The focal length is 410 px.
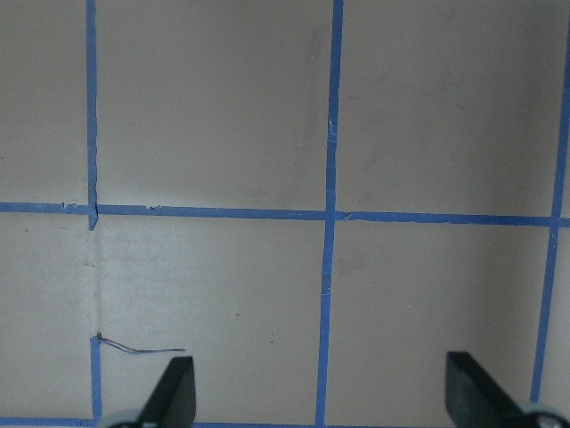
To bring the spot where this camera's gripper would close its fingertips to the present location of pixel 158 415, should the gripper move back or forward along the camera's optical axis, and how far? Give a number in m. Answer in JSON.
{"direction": "back", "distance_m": 0.050}

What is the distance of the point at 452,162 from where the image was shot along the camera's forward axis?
1.402 feet

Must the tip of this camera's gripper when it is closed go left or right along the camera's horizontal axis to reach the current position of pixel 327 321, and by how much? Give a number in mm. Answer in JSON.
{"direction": "right", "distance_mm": 32}

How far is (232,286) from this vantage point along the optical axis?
0.44m

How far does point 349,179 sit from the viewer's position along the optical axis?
42.8 centimetres

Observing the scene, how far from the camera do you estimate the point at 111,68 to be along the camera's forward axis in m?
0.41

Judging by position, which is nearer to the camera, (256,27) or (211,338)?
(256,27)

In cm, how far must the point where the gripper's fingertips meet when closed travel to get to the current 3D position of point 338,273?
28.4

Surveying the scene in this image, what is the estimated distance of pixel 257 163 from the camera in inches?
16.74

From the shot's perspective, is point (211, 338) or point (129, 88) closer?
point (129, 88)

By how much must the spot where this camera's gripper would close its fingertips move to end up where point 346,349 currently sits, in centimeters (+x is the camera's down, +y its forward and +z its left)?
(8.9, 29.1, -5.4)

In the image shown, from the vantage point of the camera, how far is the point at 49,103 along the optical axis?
0.41 metres

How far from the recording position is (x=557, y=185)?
43.1cm

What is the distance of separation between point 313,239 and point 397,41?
0.709ft

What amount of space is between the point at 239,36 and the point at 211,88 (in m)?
0.06

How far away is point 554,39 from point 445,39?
11.1cm

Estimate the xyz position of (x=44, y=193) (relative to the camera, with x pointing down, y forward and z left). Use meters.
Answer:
(-0.021, 0.426, 0.250)

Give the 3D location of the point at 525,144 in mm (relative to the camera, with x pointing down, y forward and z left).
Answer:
(-71, 426, -246)

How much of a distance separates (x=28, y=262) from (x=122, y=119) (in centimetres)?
18.2

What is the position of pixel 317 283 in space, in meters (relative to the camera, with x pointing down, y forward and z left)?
(0.074, 0.441, -0.033)

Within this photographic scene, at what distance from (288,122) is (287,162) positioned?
0.04 meters

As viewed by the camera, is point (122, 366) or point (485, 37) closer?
point (485, 37)

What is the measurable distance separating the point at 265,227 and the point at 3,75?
304 millimetres

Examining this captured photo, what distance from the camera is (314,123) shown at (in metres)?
0.42

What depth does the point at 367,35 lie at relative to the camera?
16.17 inches
